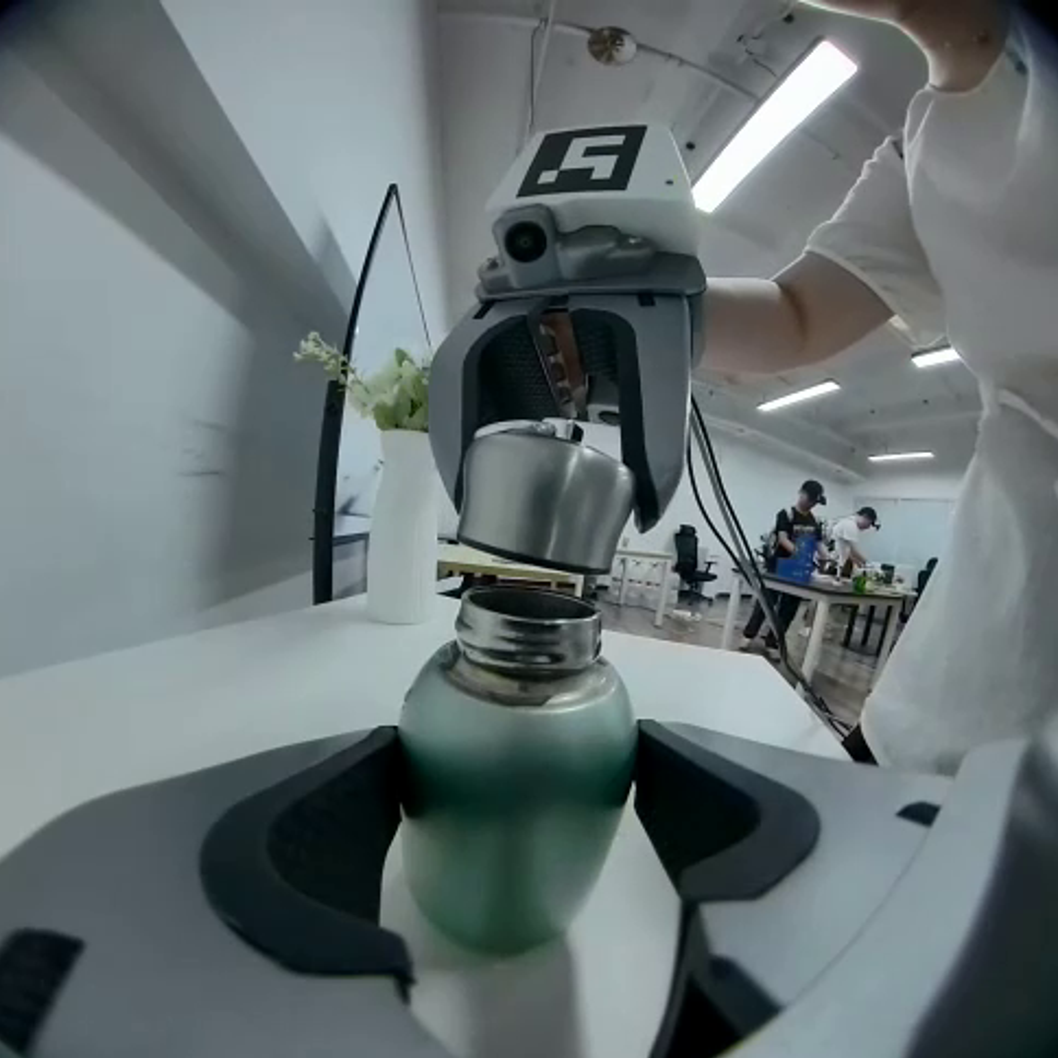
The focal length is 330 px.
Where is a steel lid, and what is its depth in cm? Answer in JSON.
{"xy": [536, 497], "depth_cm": 7.6}
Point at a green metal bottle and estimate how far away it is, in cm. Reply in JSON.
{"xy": [519, 788], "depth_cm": 7.5}
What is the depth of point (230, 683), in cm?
21.6
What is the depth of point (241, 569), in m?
0.747
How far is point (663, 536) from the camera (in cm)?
537.0
